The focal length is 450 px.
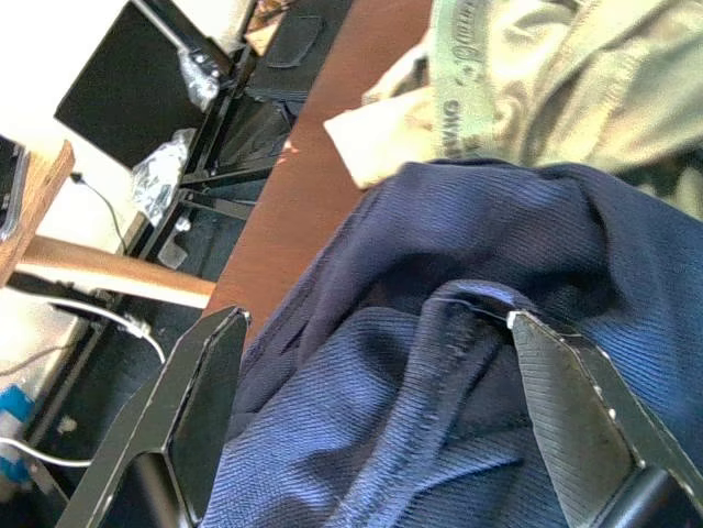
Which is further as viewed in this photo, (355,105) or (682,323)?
(355,105)

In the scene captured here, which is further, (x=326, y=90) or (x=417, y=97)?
(x=326, y=90)

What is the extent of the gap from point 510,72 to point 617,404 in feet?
0.613

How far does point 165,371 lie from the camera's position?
7.9 centimetres

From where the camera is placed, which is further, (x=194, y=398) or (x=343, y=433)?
(x=343, y=433)

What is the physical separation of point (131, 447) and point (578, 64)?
208 mm

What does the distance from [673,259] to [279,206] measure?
223 millimetres

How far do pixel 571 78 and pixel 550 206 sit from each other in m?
0.093

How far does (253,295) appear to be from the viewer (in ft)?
0.885

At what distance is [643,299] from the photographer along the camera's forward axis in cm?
10.7

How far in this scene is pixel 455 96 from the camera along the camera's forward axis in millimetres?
229

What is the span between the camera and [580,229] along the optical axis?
0.409ft

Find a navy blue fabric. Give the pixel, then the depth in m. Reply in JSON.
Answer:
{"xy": [438, 362], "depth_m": 0.124}

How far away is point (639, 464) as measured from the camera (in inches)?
2.49

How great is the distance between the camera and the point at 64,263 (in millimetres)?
651

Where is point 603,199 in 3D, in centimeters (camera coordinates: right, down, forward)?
(6.9, -1.7, 12.3)

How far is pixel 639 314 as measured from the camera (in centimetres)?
10.6

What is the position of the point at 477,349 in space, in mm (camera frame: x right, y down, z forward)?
(34, 24, 126)
